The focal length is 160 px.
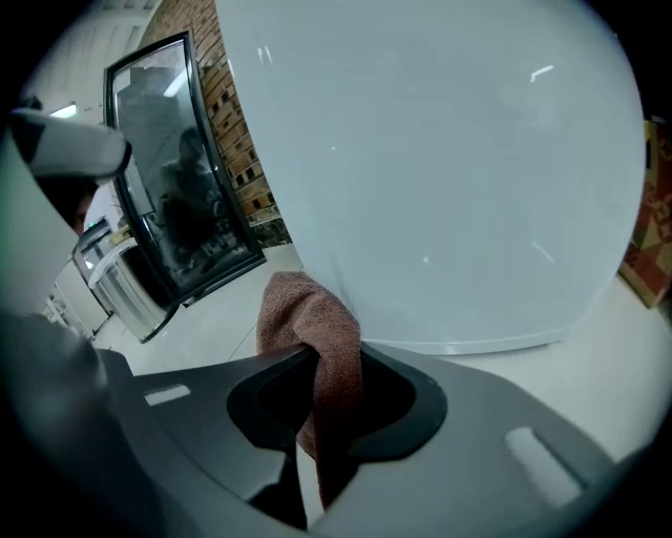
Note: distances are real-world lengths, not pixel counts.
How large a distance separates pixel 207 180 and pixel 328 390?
0.60m

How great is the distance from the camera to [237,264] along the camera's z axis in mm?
497

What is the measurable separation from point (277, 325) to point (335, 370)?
4.9 cm

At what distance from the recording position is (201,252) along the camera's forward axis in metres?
0.43

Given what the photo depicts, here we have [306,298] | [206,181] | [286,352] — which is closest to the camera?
[286,352]

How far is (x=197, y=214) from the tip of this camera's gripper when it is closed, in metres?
0.57

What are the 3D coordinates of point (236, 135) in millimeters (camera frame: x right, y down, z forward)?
(-395, -505, 452)

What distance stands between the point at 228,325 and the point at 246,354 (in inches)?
4.77

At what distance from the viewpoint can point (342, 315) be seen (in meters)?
0.10

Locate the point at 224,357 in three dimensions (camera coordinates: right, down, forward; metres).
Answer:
(-0.208, 0.171, 0.229)

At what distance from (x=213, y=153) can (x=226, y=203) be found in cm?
16.3

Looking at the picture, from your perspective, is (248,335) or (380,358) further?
(248,335)

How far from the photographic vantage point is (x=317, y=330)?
0.313 feet

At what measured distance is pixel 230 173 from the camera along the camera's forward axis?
1.838ft

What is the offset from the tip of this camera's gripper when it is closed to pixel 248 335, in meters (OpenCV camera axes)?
(-0.165, 0.084, 0.159)

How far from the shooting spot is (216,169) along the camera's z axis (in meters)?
0.37

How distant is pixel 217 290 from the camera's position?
0.47m

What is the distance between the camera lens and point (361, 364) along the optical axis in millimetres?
90

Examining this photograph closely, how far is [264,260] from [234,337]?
0.33 metres

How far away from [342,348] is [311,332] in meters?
0.02

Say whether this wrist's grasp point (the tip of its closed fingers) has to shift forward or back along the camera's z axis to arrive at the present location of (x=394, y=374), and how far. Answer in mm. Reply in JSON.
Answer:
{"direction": "back", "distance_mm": 40}

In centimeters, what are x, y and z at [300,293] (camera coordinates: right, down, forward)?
(-2.5, 2.0, 10.4)

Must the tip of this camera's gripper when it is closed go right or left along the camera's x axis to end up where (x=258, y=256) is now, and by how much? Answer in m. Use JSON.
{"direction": "left", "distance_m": 0.272}

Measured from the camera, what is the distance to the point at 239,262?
1.637 feet

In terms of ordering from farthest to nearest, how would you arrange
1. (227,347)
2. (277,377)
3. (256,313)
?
(256,313) → (227,347) → (277,377)

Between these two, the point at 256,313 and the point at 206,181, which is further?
the point at 206,181
